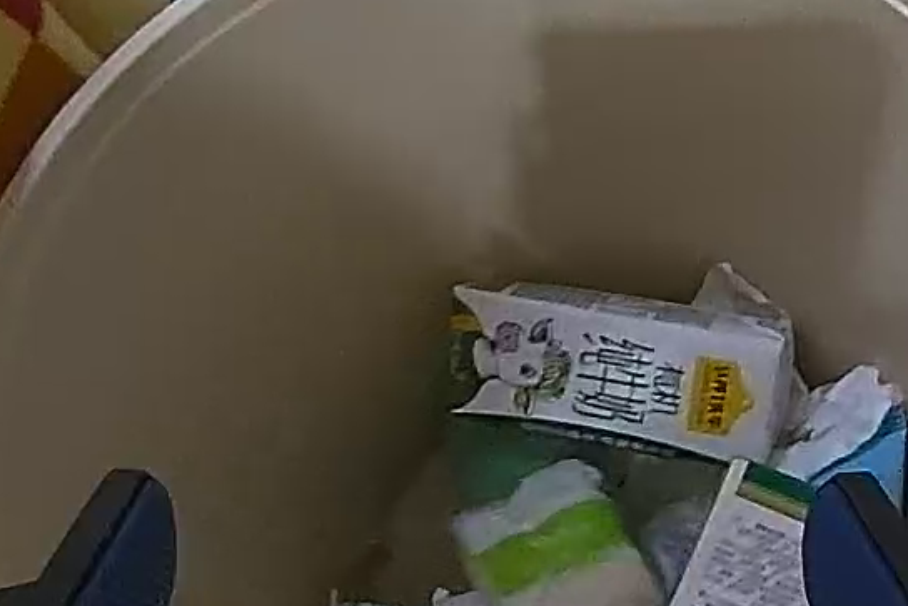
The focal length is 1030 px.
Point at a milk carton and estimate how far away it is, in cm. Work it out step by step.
Pixel: (613, 374)
Edge pixels: (471, 356), (803, 391)
Size in pixels = √((803 − 471)² + (391 − 356)²) = 334 px
Real size ≈ 11.8 cm
Depth = focal length × real size ÷ size in pixels = 1030 × 11.8 ÷ 334 = 36.4 cm
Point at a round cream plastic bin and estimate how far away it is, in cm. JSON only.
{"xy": [297, 107], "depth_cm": 30.1}
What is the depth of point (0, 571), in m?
0.19
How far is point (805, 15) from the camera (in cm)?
25.2
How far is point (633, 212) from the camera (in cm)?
35.6
